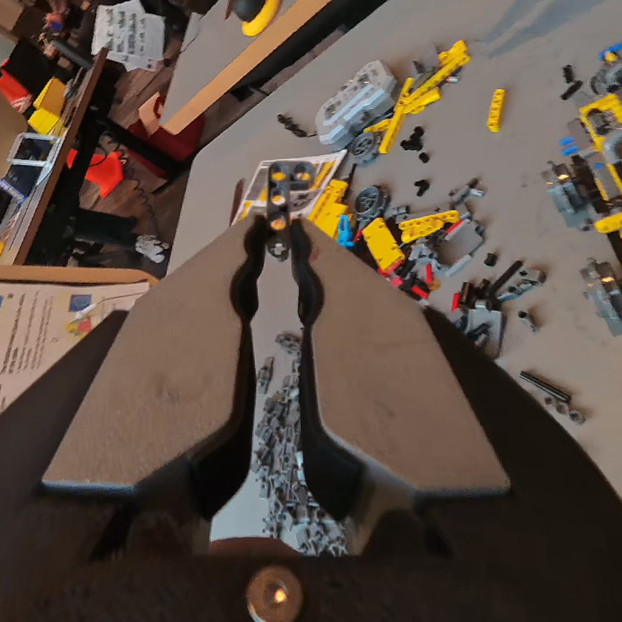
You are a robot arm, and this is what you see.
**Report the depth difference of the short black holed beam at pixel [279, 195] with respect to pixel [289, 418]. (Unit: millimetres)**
Something like -291 mm.

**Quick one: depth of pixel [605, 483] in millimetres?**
Roughly 70 mm.

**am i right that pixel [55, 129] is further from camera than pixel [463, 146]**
Yep

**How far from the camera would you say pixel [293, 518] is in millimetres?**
I'd say 397 mm.

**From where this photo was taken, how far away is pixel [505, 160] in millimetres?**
About 385 mm.

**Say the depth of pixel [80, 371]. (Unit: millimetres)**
80 mm or so.

